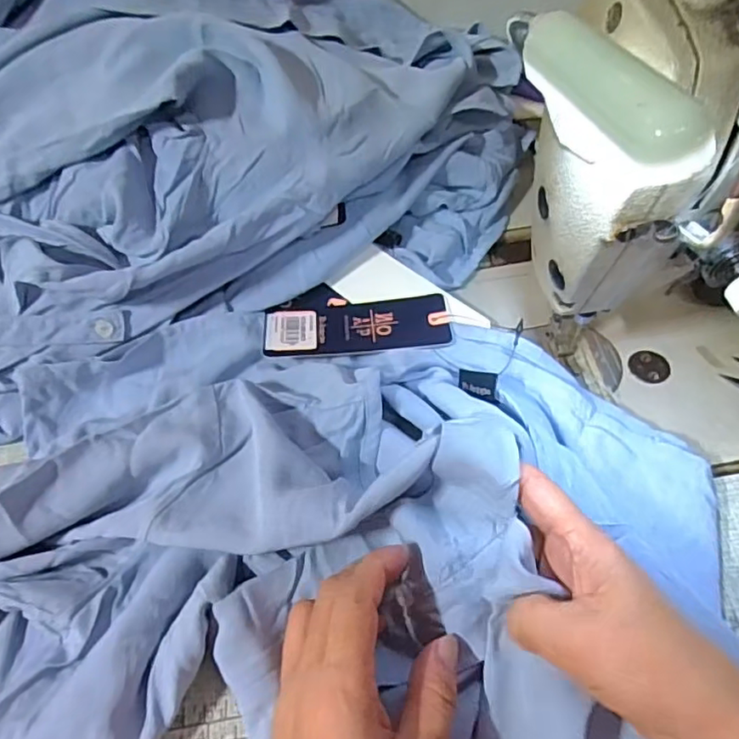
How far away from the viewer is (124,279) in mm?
337

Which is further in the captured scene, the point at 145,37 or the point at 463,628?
the point at 145,37

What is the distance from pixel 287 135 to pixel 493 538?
0.267 meters

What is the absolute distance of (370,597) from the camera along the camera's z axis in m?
0.241

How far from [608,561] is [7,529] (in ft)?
0.907

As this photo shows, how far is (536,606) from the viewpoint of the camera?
0.779ft

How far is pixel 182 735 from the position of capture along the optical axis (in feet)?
0.902

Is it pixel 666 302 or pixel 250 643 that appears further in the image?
pixel 666 302

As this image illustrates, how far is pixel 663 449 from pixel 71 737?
31.7 centimetres

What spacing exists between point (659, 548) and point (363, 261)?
0.255 m

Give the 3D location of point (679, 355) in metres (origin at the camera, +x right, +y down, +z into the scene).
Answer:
(0.196, -0.009, 0.374)

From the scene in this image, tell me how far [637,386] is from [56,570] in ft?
1.128

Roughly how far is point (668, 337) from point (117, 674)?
14.27 inches

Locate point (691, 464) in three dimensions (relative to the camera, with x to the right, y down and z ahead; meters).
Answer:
(0.171, 0.050, 0.314)

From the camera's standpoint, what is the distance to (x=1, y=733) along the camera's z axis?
0.258 meters

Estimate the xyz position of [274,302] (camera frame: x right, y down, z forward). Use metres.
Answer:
(-0.063, -0.045, 0.396)

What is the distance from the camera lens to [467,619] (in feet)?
0.882

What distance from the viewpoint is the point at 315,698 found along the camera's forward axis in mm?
227

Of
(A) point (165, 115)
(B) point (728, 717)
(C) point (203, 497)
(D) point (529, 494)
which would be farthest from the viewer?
(A) point (165, 115)

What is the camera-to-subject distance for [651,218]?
0.234 meters

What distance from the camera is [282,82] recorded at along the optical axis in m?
0.372

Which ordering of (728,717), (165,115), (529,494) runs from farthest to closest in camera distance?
1. (165,115)
2. (529,494)
3. (728,717)
